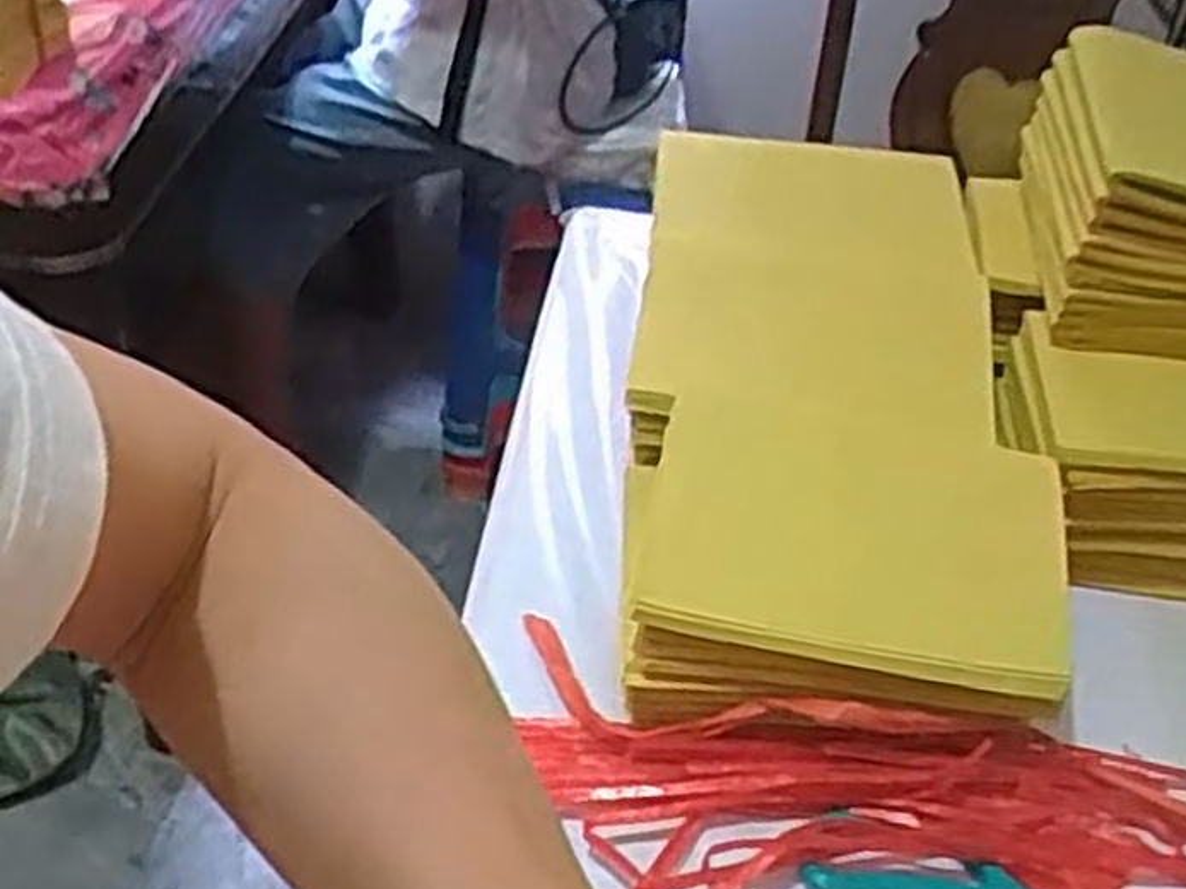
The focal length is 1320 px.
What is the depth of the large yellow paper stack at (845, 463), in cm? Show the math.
Endpoints: (845, 148), (845, 698)
True size ≈ 25.0 cm
Apparent size = 698 - 148 = 550 px
Distance = focal length * true size / apparent size = 1320 * 25.0 / 550 = 60.0 cm
